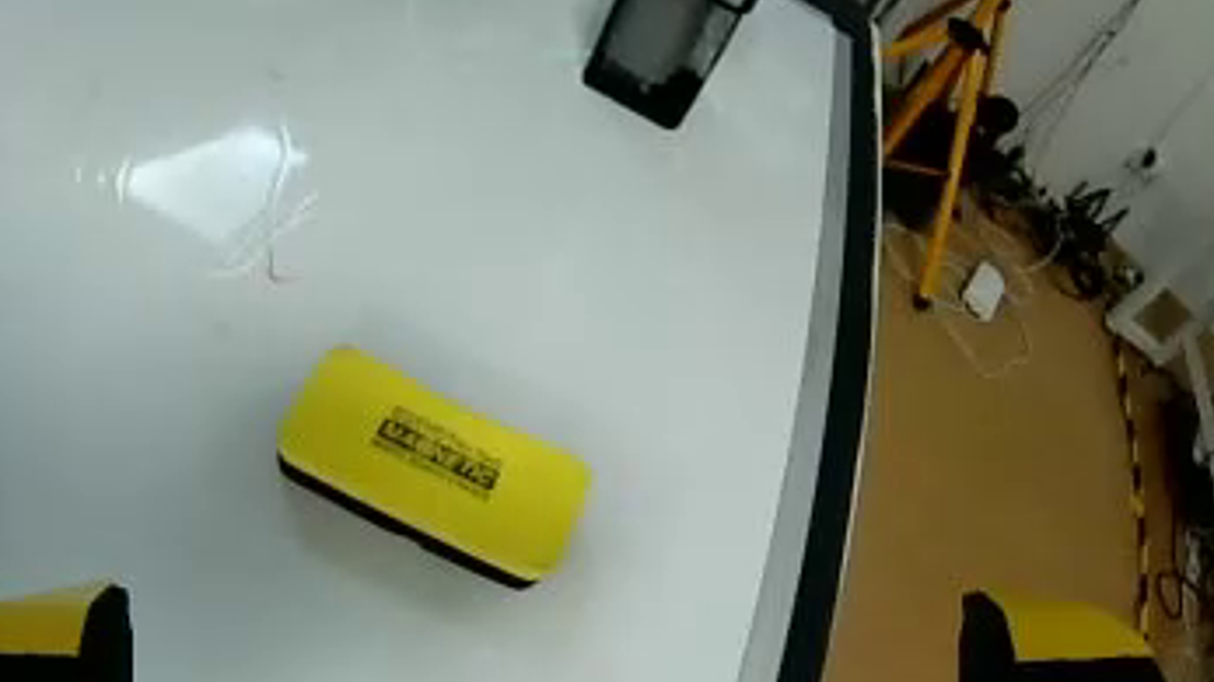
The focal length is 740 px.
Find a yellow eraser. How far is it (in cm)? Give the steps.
Position in the image: (400, 456)
Opposite edges: (294, 402), (568, 534)
Size in the image = sqrt((568 - 294)**2 + (534 - 402)**2) = 304 px
True size ~ 10.9 cm
Distance from the camera = focal length * true size / size in the image = 740 * 10.9 / 304 = 26.5 cm
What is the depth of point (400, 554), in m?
0.25
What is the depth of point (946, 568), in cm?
125.0
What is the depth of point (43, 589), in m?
0.20
